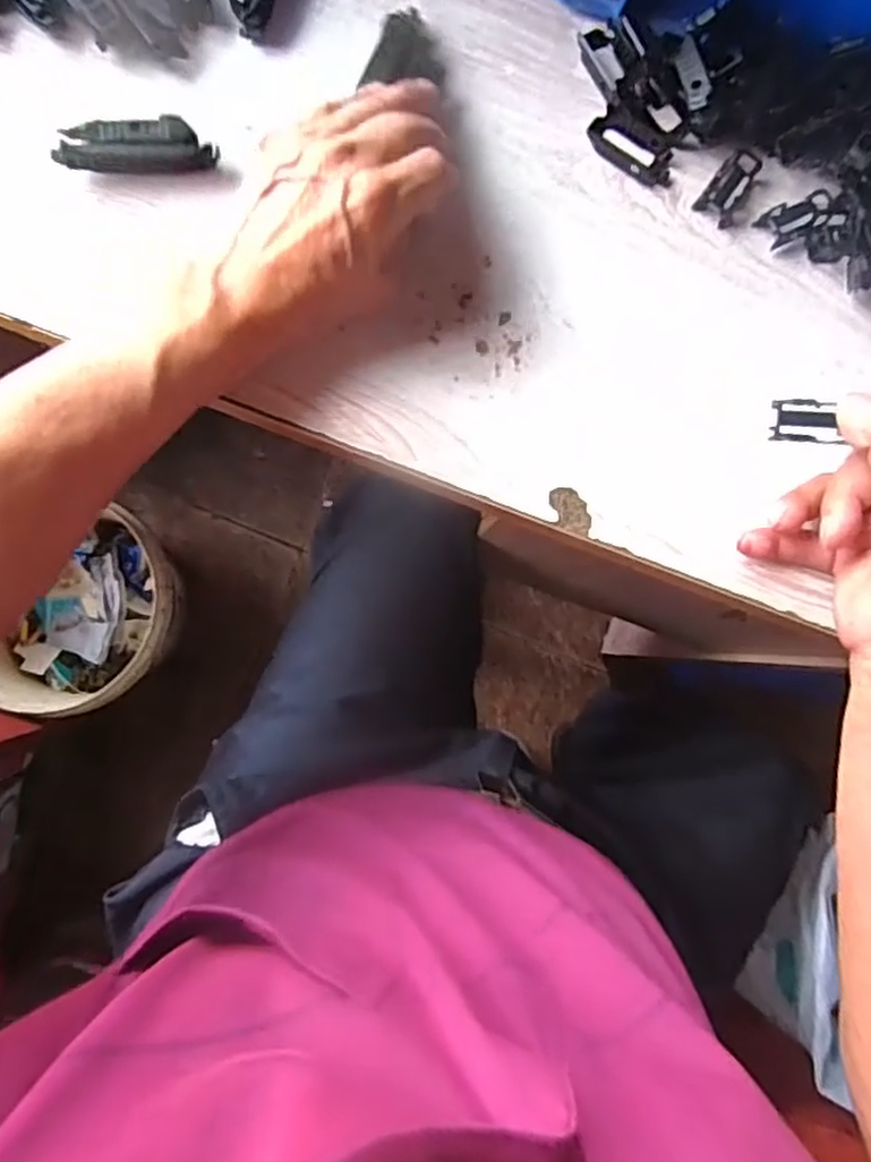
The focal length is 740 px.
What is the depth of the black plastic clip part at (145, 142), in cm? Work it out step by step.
Edge pixels: (51, 153), (218, 149)
Actual span ≈ 8.6 cm
Apparent span = √((218 - 51)² + (153 - 149)²) = 167 px
Depth = focal length · actual span / apparent span = 740 · 8.6 / 167 = 38.1 cm
